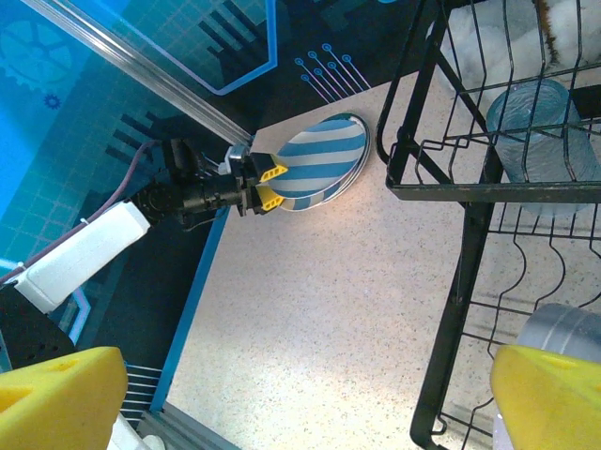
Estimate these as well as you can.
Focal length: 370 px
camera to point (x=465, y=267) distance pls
Its depth is about 40.4 cm.
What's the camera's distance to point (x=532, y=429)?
That's 7.8 cm.
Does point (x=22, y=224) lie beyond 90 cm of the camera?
Nope
